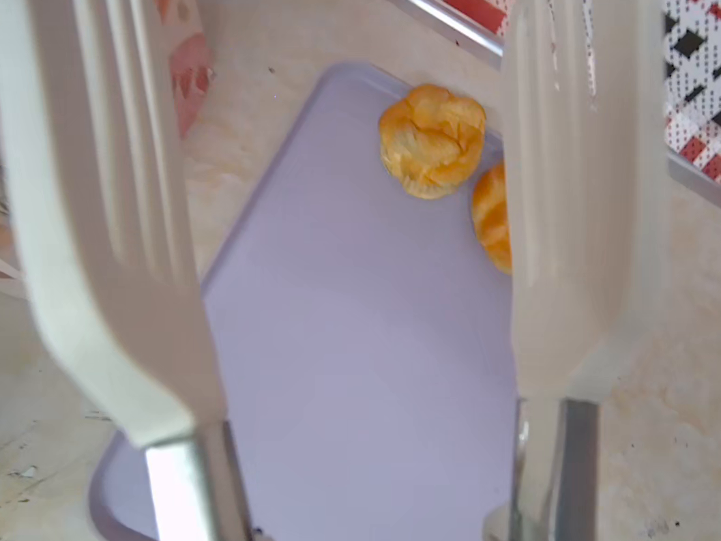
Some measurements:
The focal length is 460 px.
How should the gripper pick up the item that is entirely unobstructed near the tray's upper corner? It should close gently around the sides of the item and lift it straight up, so as to avoid crushing it.
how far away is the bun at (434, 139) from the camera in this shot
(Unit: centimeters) 35.1 centimetres
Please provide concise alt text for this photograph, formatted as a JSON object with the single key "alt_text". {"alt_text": "Wrist-camera view of two pale gripper fingers above a lavender tray holding golden-brown baked items"}
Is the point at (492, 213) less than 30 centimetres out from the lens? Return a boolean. false
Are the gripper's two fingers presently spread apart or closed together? The two fingers are spread apart.
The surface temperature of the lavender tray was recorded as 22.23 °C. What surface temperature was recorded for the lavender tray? The recorded surface temperature of the lavender tray was 22.23 °C.
